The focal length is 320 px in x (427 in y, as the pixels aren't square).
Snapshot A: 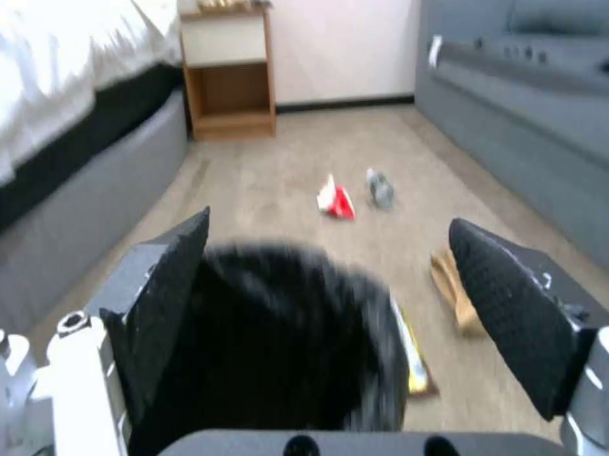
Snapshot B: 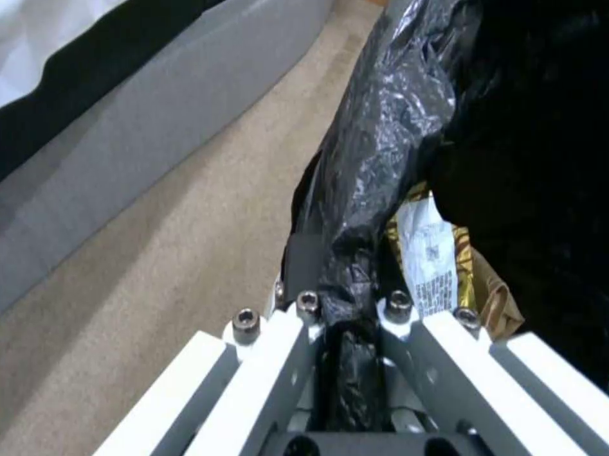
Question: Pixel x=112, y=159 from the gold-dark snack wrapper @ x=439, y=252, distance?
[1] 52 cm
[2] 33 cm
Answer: [1] 52 cm

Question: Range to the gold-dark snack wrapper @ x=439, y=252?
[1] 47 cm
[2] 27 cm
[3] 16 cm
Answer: [3] 16 cm

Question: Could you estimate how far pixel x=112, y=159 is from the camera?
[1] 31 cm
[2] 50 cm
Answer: [2] 50 cm

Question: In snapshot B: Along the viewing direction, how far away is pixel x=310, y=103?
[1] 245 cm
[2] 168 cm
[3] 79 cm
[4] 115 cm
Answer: [3] 79 cm

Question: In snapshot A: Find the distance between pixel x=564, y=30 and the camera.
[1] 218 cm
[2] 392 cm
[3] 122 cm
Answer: [3] 122 cm

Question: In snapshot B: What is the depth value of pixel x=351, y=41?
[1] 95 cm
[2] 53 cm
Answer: [1] 95 cm

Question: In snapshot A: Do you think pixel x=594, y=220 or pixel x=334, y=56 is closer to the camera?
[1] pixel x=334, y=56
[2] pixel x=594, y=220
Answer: [2] pixel x=594, y=220

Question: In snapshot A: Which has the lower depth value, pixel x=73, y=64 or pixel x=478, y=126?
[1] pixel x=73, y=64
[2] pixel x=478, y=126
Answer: [1] pixel x=73, y=64

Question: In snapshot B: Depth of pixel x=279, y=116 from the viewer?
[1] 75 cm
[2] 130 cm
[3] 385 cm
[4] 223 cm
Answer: [1] 75 cm

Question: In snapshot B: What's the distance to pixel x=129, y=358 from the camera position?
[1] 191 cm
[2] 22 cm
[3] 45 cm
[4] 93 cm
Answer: [3] 45 cm

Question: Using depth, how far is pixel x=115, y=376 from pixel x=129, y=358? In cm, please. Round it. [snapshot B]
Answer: 2 cm

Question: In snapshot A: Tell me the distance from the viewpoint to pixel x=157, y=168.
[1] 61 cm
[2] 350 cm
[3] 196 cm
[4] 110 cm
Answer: [4] 110 cm

